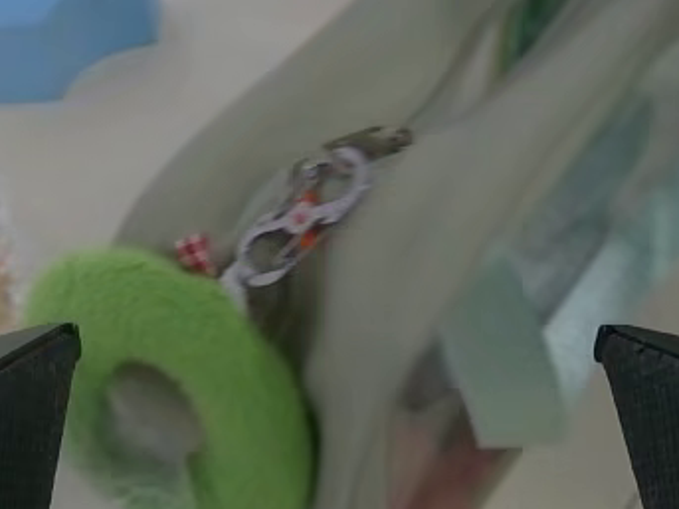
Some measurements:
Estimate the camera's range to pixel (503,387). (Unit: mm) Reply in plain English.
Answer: In this image, the depth of pixel (503,387) is roughly 197 mm.
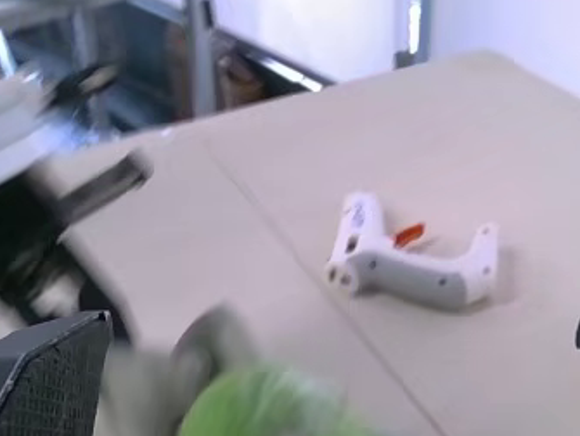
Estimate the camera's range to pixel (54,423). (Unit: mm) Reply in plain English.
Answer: In this image, the depth of pixel (54,423) is roughly 78 mm.
